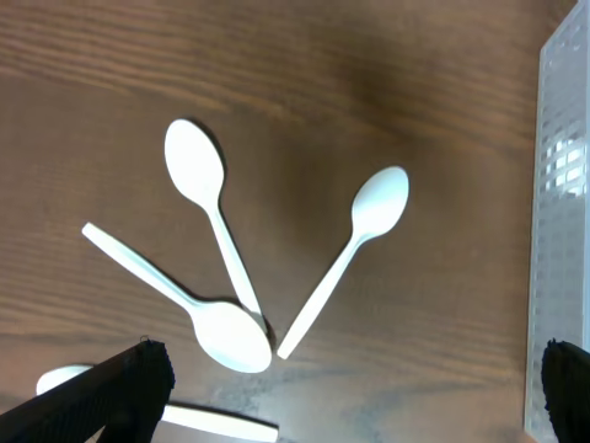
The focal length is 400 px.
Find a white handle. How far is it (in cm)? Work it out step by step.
Pixel: (118, 251)
Endpoints: (83, 227), (195, 306)
Apparent size = √((195 - 83)² + (306 - 227)²) = 137 px
Actual size ≈ 10.2 cm
Distance from the camera = focal length · actual size / apparent size = 400 · 10.2 / 137 = 29.8 cm
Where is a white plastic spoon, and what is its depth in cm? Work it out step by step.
Pixel: (382, 195)
Endpoints: (279, 354), (402, 169)
Apparent size = √((402 - 279)² + (354 - 169)²) = 222 px
Actual size ≈ 17.0 cm
Distance from the camera = focal length · actual size / apparent size = 400 · 17.0 / 222 = 30.6 cm
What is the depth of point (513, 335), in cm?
30.9
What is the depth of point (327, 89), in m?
0.33
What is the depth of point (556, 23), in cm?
35.5
